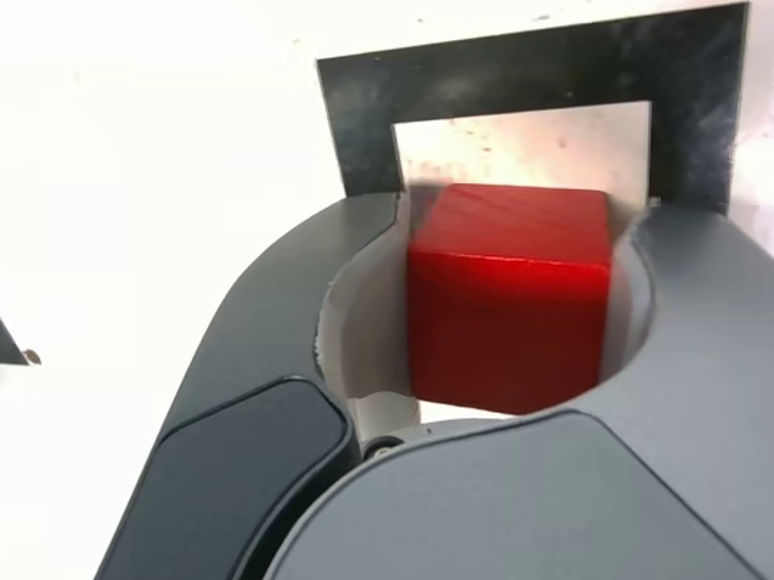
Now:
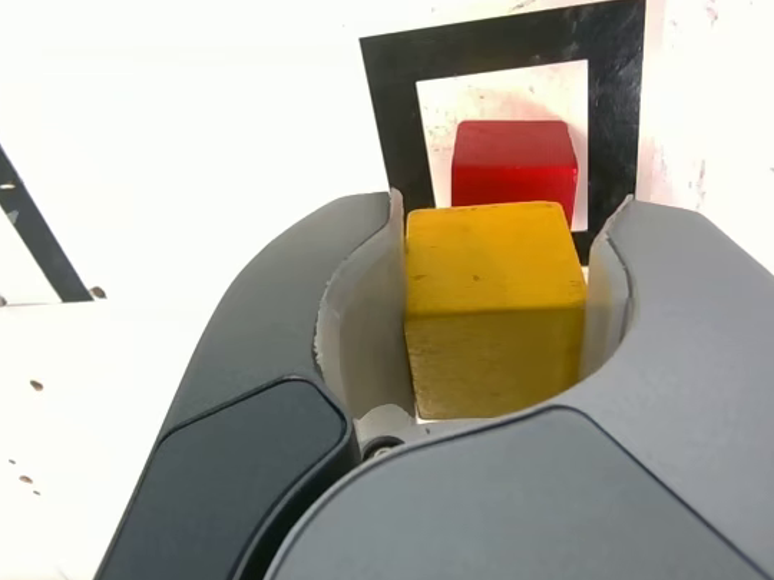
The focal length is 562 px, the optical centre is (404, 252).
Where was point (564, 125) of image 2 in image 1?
[604, 197]
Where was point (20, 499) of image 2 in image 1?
out of view
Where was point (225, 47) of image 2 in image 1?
[149, 69]
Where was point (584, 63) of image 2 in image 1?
[644, 106]
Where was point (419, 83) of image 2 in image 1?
[398, 127]
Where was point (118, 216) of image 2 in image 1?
[45, 271]
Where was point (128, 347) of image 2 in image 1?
[68, 421]
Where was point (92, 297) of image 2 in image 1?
[26, 360]
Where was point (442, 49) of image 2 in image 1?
[430, 78]
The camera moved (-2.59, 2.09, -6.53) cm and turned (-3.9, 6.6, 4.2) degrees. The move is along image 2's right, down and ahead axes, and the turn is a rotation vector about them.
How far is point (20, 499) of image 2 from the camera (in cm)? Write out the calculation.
Match in image 1: out of view, so can't triangulate
Depth by eye: about 42.3 cm
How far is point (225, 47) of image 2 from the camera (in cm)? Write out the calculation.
Match in image 1: (149, 69)
Lens distortion: small
Without the rotation = (149, 69) rotated by (3.9, -6.6, -4.2) degrees = (43, 36)
Shift in x = 43 - 225 = -182 px
Pixels from centre = 43 - 404 = -361 px
Depth = (focal length * move right - pixels from centre * move ahead) / shift = (562 * (-2.59) - (-361) * (-6.53)) / (-182) = (-1455.58 - 2357.33) / (-182) = -3812.91 / (-182) = 21.0 cm
